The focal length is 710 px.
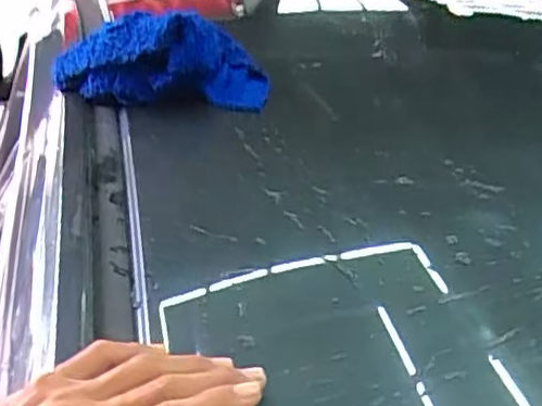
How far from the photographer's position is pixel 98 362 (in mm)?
403

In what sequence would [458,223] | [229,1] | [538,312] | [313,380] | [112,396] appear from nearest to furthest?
1. [112,396]
2. [313,380]
3. [538,312]
4. [458,223]
5. [229,1]

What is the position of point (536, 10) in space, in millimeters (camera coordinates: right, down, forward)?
(604, -440, 1613)

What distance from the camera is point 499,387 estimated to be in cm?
40.3

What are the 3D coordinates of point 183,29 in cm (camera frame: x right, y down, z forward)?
(-8.8, -17.2, 70.4)

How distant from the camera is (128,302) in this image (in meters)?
0.503

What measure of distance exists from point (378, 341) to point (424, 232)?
0.131 metres

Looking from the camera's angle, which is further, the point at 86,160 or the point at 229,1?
the point at 229,1

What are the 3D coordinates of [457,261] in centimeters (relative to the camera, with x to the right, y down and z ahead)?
(13.2, 4.1, 50.2)

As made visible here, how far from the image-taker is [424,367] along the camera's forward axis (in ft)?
1.362

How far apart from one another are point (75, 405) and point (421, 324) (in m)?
0.214

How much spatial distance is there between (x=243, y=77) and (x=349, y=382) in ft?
1.340

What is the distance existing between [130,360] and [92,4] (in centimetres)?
81.7

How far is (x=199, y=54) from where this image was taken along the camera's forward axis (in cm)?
72.0

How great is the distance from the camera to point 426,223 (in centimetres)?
54.8

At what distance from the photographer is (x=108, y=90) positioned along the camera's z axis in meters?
0.709

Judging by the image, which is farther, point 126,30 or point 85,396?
point 126,30

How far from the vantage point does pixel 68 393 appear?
373 millimetres

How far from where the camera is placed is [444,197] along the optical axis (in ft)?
1.852

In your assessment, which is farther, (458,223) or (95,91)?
(95,91)

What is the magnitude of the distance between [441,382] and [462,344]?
3.6cm

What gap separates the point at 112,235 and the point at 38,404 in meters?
0.187

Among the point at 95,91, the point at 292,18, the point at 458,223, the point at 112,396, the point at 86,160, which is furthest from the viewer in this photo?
the point at 292,18
